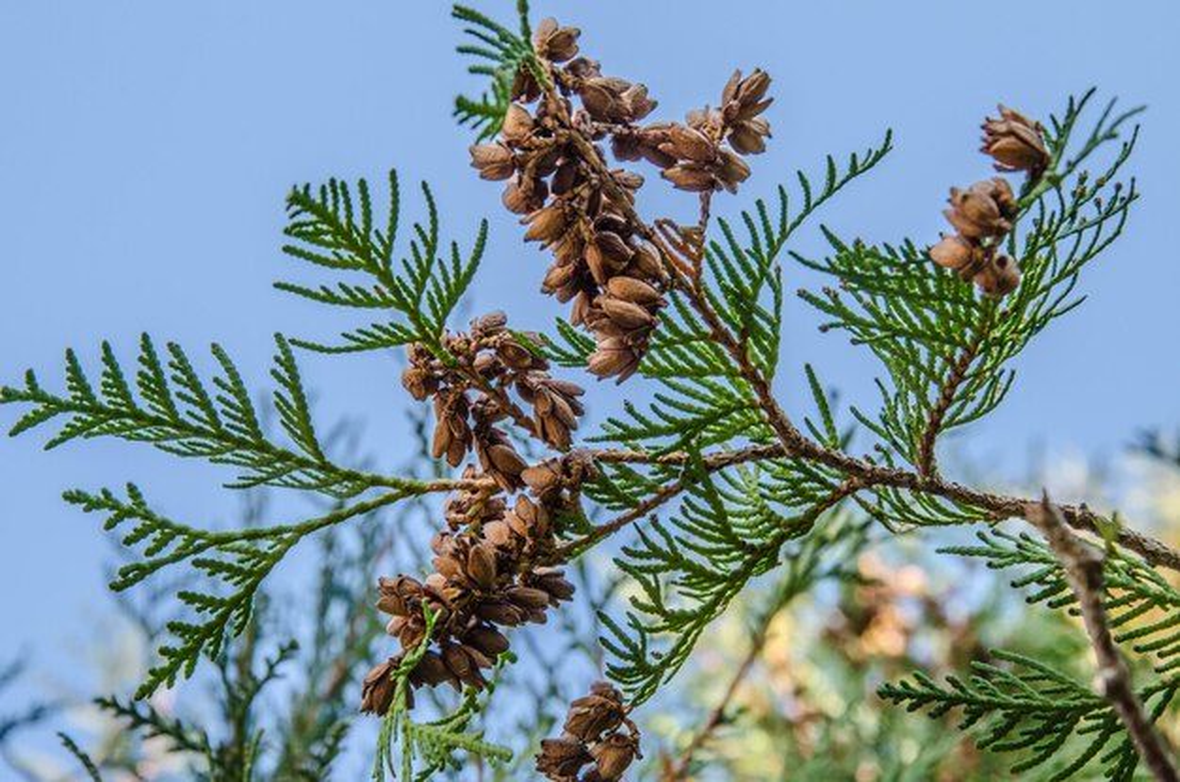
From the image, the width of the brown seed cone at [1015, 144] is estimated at 0.010 m.
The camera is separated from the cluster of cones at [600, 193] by 0.370 m.
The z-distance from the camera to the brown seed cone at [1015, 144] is 0.362 m.
